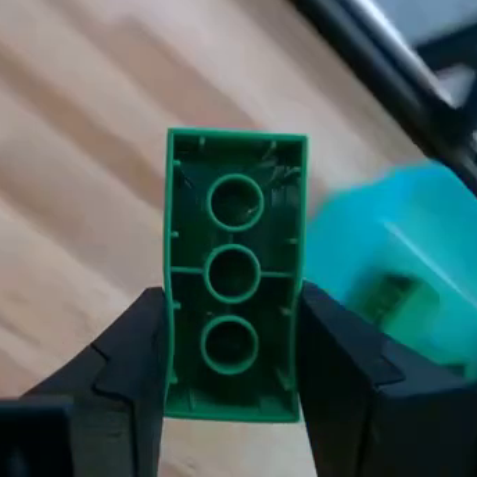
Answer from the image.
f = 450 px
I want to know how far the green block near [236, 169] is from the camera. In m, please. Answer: 0.103 m
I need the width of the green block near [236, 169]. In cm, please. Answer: 2.9 cm
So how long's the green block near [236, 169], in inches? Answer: 2.4 in
